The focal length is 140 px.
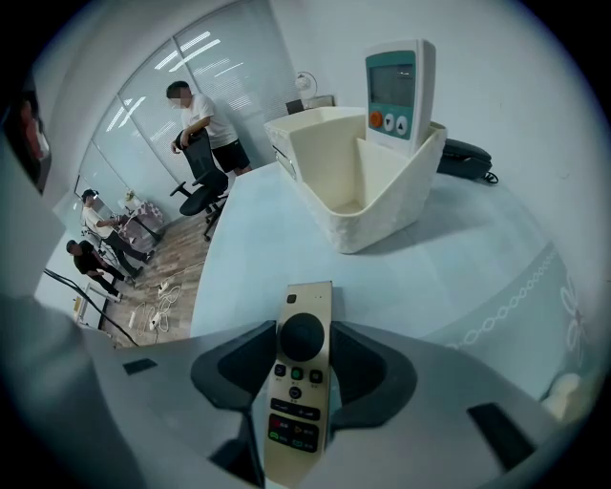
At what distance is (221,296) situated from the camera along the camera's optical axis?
0.508 ft

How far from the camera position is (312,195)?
0.129 m

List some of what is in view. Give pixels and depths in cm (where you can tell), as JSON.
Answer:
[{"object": "pale blue table", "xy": [477, 257]}, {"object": "cream storage box", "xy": [357, 187], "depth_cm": 15.9}, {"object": "slim gold remote control", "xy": [299, 381], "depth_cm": 7.8}, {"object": "screen", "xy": [399, 91]}]

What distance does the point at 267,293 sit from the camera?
14.3 cm

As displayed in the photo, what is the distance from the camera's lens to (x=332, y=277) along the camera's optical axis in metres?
0.136

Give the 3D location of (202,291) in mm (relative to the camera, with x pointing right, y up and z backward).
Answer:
(-136, -55, -166)

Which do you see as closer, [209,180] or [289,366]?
[289,366]

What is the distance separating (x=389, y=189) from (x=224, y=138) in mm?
1851

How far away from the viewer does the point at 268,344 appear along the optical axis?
8.5 centimetres

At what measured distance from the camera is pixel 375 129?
9.5cm

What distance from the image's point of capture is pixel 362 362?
6.1 centimetres

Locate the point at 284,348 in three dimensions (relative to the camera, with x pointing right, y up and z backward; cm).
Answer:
(-1.4, -7.0, -9.2)

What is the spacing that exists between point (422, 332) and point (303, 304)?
0.101 meters

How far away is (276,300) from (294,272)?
34 mm

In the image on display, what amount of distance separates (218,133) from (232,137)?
0.535 ft

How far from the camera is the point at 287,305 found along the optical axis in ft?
0.336

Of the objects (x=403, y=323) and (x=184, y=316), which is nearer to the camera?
(x=403, y=323)

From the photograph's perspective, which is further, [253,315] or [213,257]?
[213,257]
